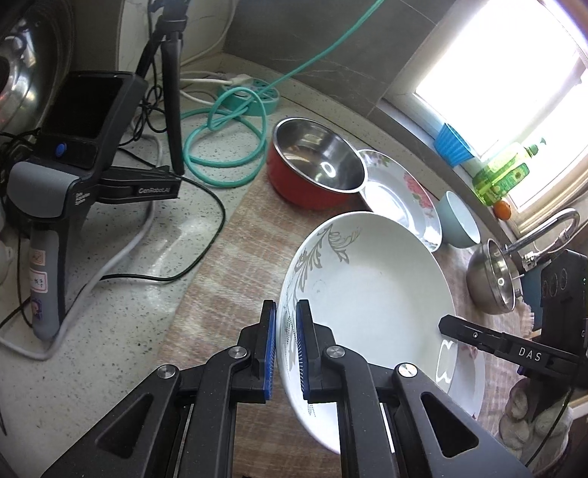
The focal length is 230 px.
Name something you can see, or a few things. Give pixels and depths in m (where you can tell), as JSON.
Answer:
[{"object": "faucet", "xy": [541, 228]}, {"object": "pale green bowl", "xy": [459, 225], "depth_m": 0.307}, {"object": "steel bowl", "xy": [488, 278]}, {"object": "rose-patterned plate", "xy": [401, 195], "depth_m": 0.352}, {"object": "tripod", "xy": [169, 69], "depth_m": 0.160}]

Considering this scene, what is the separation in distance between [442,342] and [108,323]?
0.994 feet

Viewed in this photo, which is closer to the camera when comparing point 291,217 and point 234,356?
point 234,356

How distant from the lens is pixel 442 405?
0.154 ft

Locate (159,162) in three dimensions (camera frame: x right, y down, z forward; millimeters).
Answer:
(-158, -91, 231)

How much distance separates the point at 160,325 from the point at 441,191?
62.1 cm

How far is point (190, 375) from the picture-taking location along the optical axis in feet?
0.218

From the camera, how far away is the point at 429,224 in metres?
0.322

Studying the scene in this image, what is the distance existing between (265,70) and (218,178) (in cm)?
31.2

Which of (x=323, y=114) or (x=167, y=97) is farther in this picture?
(x=323, y=114)

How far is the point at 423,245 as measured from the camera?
0.188 metres

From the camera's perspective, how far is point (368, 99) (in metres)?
0.406

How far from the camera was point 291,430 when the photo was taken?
14.6cm

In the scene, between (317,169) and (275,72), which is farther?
(275,72)

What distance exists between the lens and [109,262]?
151 mm

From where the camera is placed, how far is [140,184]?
0.148 meters

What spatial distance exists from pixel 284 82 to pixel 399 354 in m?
0.506

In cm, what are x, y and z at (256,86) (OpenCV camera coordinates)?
(-6.9, -28.9, 37.0)
